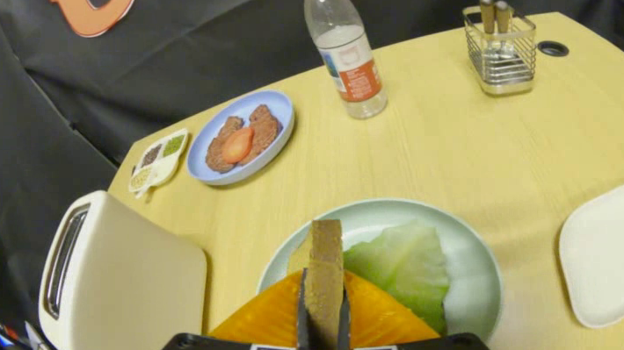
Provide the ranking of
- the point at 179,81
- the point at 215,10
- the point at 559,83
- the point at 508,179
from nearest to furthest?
1. the point at 508,179
2. the point at 559,83
3. the point at 215,10
4. the point at 179,81

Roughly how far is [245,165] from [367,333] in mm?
306

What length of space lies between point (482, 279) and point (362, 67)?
0.286 meters

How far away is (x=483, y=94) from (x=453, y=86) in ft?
0.174

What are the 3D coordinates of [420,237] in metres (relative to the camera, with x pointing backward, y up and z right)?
(-0.211, -0.059, 0.086)

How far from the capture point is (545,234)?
0.180 metres

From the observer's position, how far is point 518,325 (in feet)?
0.463

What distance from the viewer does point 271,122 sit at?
43.0 cm

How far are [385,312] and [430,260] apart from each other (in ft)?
0.372

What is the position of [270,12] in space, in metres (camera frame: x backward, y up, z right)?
(-0.538, 0.418, -0.104)

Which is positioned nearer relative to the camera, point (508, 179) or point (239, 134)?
point (508, 179)

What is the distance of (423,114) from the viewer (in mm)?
348

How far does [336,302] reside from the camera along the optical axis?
0.110 metres

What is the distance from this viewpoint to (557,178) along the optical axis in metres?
0.203

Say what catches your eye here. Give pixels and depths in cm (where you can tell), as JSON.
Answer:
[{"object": "white square tray", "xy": [618, 253]}, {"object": "wooden table", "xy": [467, 152], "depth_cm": 27.9}, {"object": "pale green plate", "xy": [480, 266], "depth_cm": 17.8}, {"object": "small condiment dish", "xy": [159, 160], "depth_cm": 51.9}, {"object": "water bottle", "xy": [344, 46]}, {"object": "white toaster", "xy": [133, 279], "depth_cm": 19.4}]

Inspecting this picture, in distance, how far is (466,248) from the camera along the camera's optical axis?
19.5 cm

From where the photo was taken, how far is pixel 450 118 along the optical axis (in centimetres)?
32.3

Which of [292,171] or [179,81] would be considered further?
[179,81]
